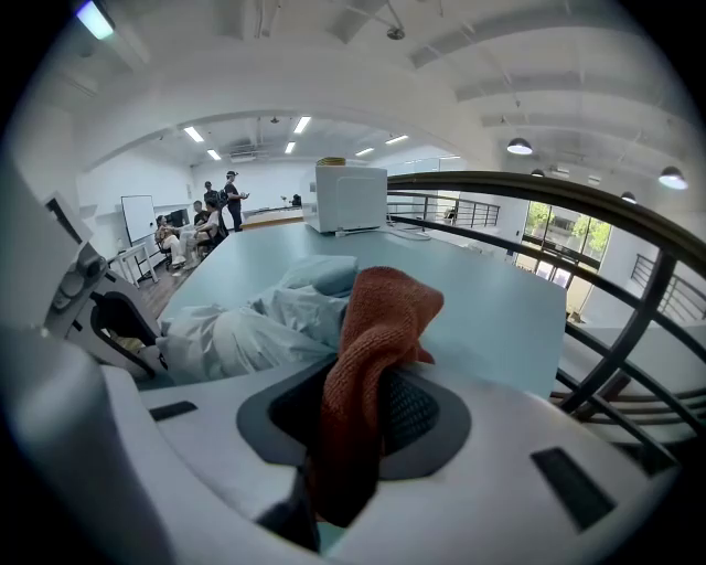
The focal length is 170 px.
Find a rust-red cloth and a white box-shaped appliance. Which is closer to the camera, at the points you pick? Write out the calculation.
Rust-red cloth: at (391, 307), depth: about 9.6 cm
White box-shaped appliance: at (342, 199), depth: about 57.7 cm
Comparison: 9.6 < 57.7
Closer: rust-red cloth
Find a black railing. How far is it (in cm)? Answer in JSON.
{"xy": [449, 211], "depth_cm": 414.9}
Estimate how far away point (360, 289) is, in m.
0.104
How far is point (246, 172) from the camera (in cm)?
428.7
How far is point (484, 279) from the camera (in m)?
0.301
